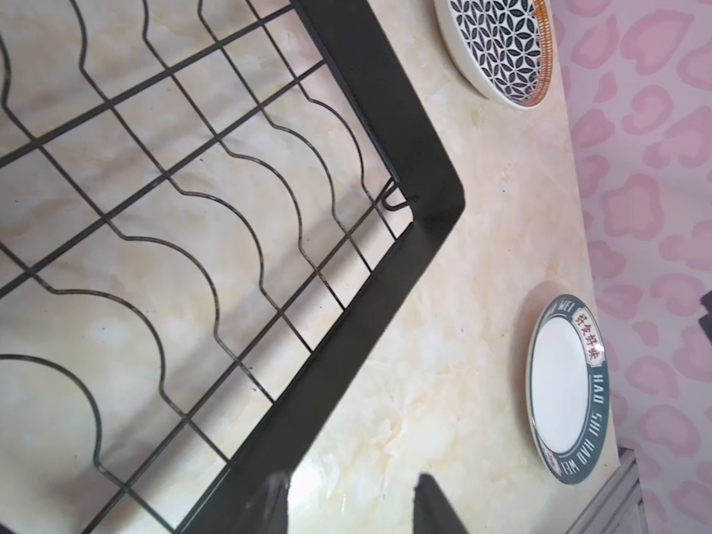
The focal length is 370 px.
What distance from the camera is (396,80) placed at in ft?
0.77

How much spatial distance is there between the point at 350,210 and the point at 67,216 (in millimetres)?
166

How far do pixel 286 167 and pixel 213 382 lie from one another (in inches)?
5.17

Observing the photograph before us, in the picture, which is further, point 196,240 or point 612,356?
point 612,356

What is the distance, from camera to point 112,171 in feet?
0.58

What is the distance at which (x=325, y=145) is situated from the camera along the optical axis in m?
0.26

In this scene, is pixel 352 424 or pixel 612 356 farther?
pixel 612 356

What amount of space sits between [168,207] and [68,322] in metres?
0.07

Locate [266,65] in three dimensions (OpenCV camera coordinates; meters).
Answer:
(-0.058, -0.121, 0.239)

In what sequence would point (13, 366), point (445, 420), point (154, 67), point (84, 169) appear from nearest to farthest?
point (13, 366) < point (84, 169) < point (154, 67) < point (445, 420)

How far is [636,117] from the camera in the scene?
546 mm

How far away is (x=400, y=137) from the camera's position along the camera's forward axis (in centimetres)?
25.7

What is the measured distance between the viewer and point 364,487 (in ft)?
0.85

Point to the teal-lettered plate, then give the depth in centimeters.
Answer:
(566, 387), 45.8 centimeters

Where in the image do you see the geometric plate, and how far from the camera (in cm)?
(496, 28), 42.6 cm

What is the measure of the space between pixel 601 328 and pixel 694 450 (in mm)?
193

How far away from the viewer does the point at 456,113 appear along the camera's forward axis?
0.39 meters

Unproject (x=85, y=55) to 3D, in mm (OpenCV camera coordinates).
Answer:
(-129, -94, 177)

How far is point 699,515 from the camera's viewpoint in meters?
0.52
